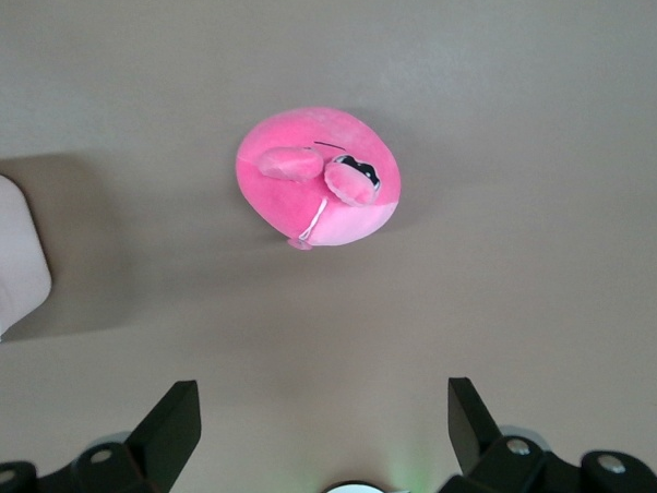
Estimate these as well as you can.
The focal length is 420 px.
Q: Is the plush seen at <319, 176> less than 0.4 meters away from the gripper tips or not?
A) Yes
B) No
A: A) Yes
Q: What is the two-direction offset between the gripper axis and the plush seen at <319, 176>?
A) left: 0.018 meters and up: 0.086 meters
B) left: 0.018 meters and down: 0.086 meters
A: A) left: 0.018 meters and up: 0.086 meters
